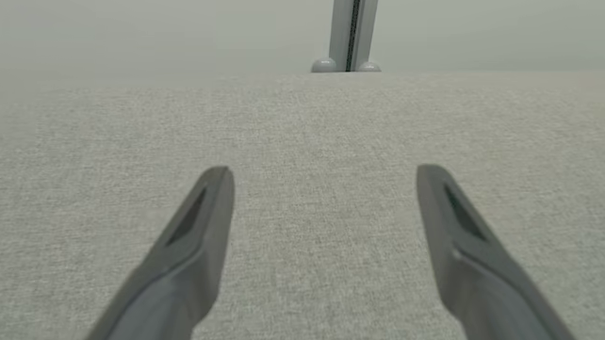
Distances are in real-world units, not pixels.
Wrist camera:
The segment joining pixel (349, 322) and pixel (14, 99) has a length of 11 in.
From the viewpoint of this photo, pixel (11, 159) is 10 in away.
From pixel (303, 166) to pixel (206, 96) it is 5 in.
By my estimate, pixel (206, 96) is 13 in from the camera.
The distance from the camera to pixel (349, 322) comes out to 7 in.
